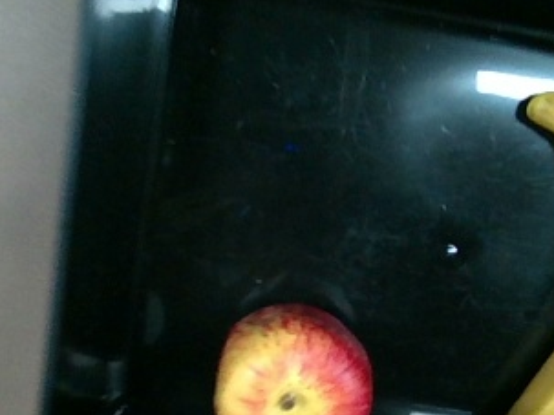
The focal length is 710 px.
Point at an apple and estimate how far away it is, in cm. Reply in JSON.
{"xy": [293, 393], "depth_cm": 29.5}
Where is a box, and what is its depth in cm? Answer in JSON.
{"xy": [309, 66], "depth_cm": 33.0}
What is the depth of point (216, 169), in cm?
33.9
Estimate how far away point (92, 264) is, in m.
0.283
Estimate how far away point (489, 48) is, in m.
0.329
